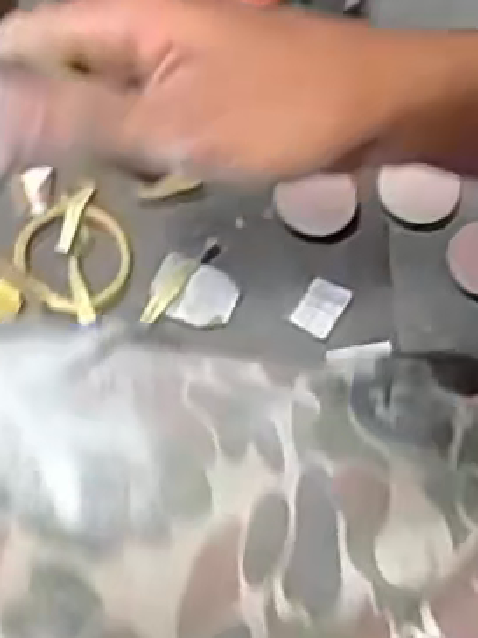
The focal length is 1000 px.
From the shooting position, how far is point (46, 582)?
10.85 inches

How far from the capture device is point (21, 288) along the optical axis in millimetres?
776

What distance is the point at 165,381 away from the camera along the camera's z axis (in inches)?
12.53

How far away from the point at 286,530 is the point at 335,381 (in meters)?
0.064

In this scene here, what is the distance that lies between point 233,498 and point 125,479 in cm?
3.6

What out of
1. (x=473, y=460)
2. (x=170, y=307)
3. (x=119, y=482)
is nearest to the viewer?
(x=119, y=482)

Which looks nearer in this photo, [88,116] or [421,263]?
[88,116]

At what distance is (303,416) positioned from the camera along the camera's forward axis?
1.092ft

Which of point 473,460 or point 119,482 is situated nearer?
point 119,482

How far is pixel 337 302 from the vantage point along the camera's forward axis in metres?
0.823

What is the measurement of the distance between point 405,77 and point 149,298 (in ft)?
1.614

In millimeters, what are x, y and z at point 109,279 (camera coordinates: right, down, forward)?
(-103, -30, 790)

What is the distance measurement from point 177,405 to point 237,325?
499mm

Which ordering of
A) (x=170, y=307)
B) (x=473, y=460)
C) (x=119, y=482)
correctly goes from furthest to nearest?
1. (x=170, y=307)
2. (x=473, y=460)
3. (x=119, y=482)

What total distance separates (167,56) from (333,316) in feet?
1.686

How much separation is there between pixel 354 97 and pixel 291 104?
2.0 cm

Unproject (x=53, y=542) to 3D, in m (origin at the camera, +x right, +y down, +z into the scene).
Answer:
(-0.052, 0.063, 0.275)

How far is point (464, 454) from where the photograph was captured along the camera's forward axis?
364 mm

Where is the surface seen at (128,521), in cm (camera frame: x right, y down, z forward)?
(-3.2, 5.9, 28.5)

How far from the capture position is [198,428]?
30.8 centimetres

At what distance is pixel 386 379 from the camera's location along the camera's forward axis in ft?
1.215

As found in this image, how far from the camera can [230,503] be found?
301 millimetres

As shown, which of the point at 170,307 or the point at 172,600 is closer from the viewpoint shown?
the point at 172,600
